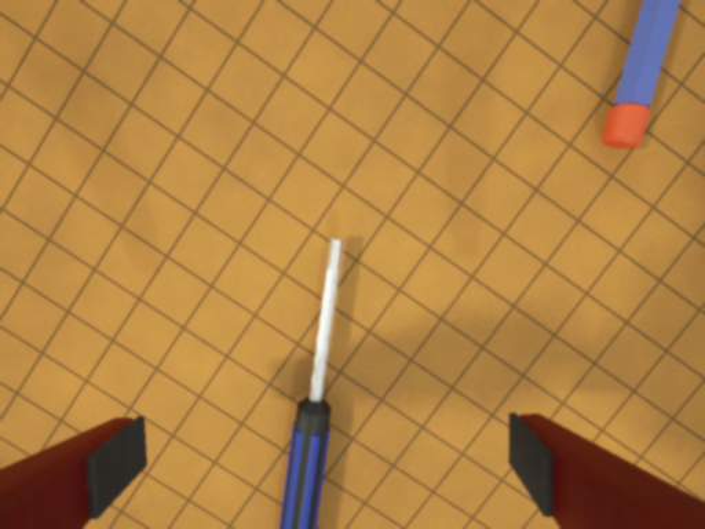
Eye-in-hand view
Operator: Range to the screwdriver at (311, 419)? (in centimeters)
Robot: approx. 13.1 cm
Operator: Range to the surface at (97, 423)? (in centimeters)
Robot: approx. 14.4 cm
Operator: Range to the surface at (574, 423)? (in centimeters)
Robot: approx. 14.5 cm
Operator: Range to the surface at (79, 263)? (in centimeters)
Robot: approx. 13.8 cm
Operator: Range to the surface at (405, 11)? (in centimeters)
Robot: approx. 12.9 cm
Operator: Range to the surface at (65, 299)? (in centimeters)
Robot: approx. 13.9 cm
